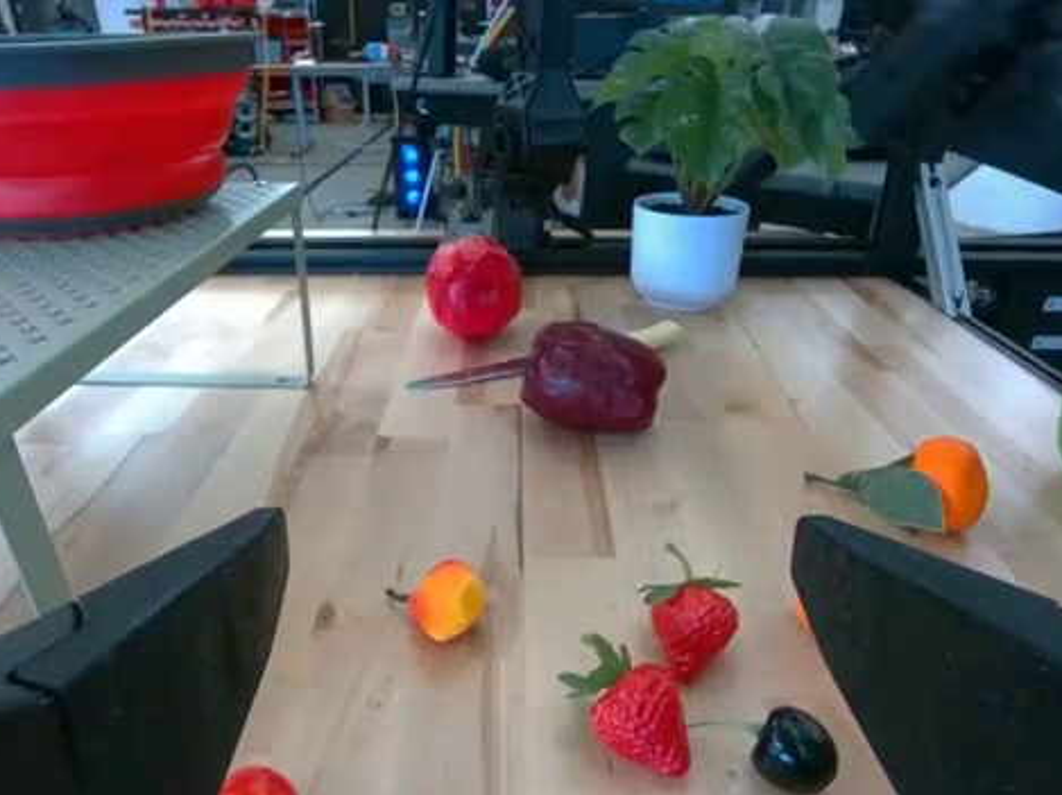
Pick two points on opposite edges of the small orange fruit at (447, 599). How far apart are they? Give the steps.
Actual size ≈ 3.2 cm
Opposite edges: (414, 618), (481, 581)
Apparent size = sqrt((481 - 414)^2 + (618 - 581)^2) = 77 px
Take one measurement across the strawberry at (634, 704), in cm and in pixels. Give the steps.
Actual size ≈ 3.2 cm
Opposite edges: (610, 748), (655, 667)
Apparent size = sqrt((655 - 610)^2 + (748 - 667)^2) = 93 px
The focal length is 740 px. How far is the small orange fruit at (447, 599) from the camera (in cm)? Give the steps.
Depth = focal length * actual size / apparent size = 740 * 3.2 / 77 = 30.8 cm
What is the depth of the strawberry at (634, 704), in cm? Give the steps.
Depth = focal length * actual size / apparent size = 740 * 3.2 / 93 = 25.5 cm
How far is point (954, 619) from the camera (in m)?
0.076
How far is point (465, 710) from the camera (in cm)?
28.3
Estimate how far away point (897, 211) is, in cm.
73.2
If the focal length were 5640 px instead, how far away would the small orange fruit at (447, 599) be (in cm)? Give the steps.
Depth = focal length * actual size / apparent size = 5640 * 3.2 / 77 = 234.4 cm
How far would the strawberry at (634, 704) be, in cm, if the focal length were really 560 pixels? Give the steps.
Depth = focal length * actual size / apparent size = 560 * 3.2 / 93 = 19.3 cm
